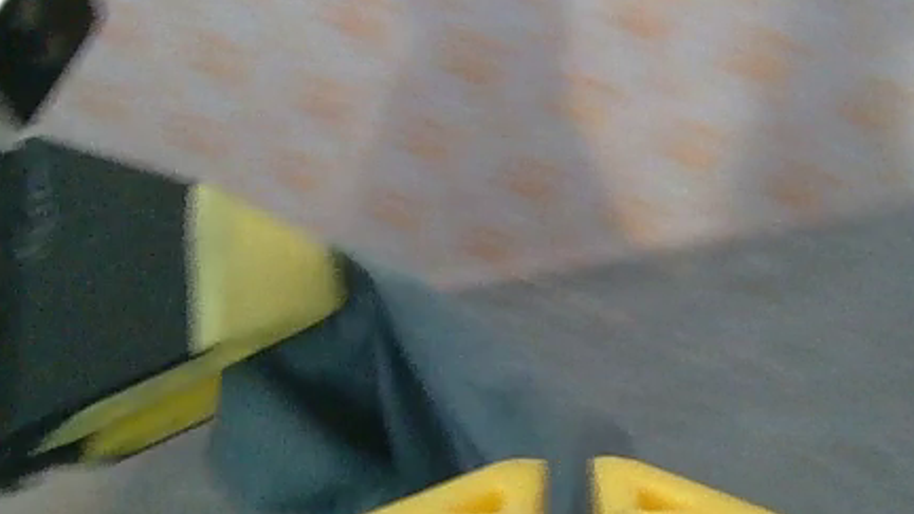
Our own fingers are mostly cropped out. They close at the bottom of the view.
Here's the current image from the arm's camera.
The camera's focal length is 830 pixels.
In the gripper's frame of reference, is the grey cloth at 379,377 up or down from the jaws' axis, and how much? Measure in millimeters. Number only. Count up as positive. -48
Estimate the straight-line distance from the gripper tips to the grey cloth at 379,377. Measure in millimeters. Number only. 102
